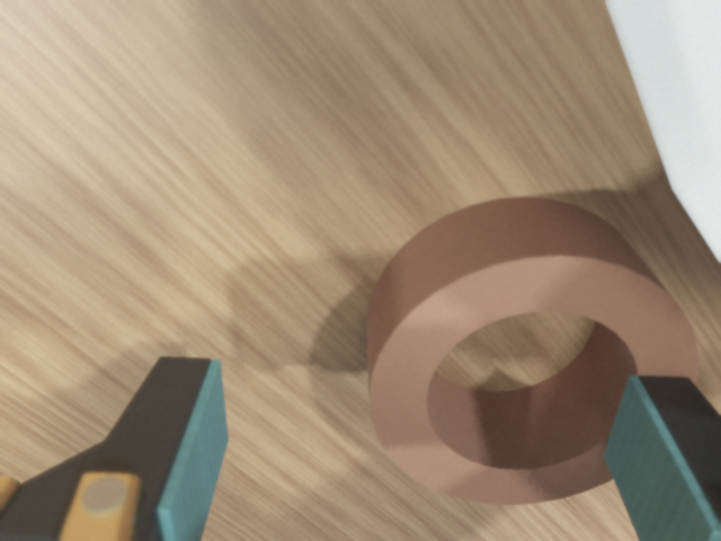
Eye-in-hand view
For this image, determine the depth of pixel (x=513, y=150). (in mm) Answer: around 94 millimetres
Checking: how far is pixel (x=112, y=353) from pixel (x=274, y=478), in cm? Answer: around 4.3 centimetres
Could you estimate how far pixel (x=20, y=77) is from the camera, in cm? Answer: around 8.8 centimetres
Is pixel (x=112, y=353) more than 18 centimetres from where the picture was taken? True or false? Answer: false
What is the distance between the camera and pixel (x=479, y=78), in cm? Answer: around 8.9 centimetres
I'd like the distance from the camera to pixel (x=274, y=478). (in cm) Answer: around 13.1 centimetres
